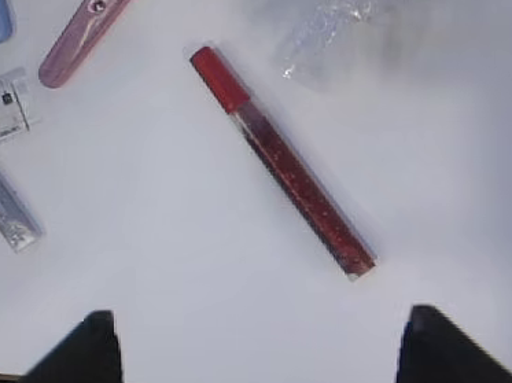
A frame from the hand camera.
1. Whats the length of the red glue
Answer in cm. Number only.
13.1
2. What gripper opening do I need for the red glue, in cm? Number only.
1.6
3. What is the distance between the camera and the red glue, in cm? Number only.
31.6
